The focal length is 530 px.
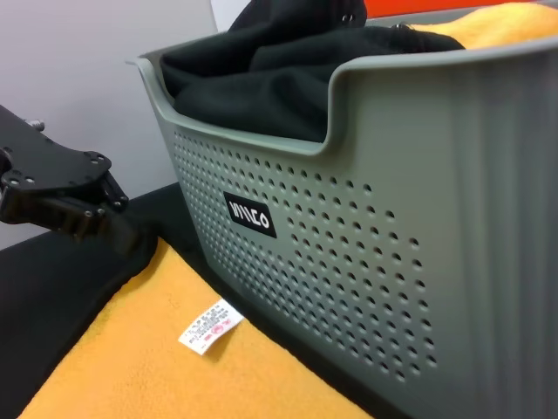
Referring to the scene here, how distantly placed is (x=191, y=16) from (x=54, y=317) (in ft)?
1.28

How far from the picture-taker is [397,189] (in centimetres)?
20.8

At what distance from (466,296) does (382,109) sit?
8.0 cm

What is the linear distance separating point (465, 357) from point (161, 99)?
252 millimetres

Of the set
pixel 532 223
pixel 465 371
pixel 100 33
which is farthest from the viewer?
pixel 100 33

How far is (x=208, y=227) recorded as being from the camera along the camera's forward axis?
0.40 meters

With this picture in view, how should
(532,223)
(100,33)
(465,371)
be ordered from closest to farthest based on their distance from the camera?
(532,223), (465,371), (100,33)

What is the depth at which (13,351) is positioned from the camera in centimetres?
43.0

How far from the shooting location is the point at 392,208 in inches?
8.42

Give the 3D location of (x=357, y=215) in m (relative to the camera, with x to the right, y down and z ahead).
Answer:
(0.032, 0.002, 0.232)

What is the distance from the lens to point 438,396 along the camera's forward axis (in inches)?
10.05

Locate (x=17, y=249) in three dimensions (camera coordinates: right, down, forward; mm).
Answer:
(-313, 45, 625)

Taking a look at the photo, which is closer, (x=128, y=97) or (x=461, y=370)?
(x=461, y=370)

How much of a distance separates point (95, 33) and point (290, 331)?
1.462 ft

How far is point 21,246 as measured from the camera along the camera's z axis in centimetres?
63.0

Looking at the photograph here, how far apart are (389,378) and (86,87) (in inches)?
20.31

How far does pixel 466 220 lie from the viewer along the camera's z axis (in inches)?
7.57

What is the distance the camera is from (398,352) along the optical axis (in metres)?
0.26

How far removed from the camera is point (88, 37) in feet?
2.01

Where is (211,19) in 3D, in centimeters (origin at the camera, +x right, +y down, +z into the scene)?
(-9.2, -24.0, 66.8)

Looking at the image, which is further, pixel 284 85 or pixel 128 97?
pixel 128 97

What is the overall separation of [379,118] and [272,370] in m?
0.20

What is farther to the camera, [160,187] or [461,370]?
[160,187]
